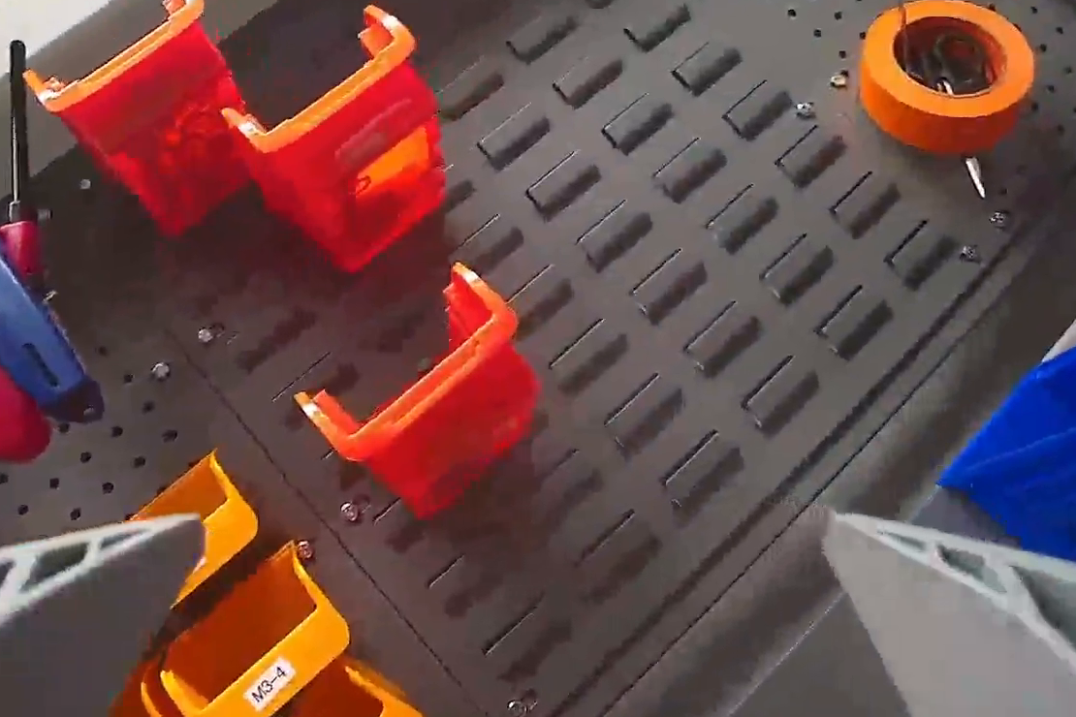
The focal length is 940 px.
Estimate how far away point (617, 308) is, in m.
0.618
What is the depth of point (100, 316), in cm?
61.8
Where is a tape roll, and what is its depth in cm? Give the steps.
Position in the image: (937, 122)
Opposite edges: (863, 49), (1023, 102)
Size in pixels = √((1023 − 863)² + (102 − 49)²) = 169 px
Real size ≈ 11.1 cm
Depth = focal length × real size / size in pixels = 940 × 11.1 / 169 = 61.7 cm
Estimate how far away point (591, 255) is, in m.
0.633
